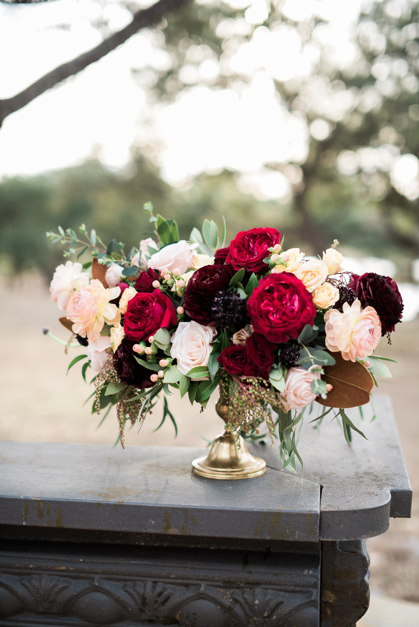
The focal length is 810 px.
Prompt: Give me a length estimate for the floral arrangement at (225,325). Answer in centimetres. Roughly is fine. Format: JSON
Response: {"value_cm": 45}

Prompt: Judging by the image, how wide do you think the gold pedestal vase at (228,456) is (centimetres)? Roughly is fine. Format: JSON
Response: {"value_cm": 11}

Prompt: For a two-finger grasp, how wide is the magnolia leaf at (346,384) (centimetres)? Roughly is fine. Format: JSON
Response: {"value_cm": 6}

